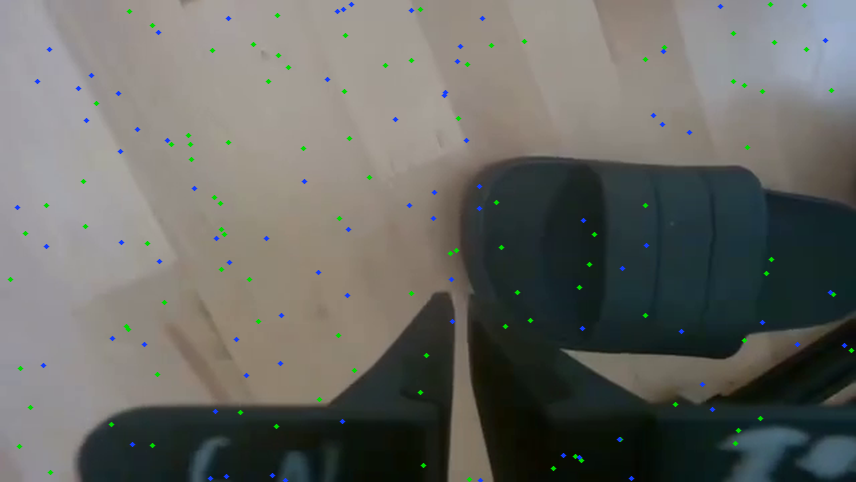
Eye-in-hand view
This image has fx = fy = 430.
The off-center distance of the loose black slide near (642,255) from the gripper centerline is 79 mm to the right.
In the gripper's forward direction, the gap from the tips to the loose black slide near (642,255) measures 69 mm.
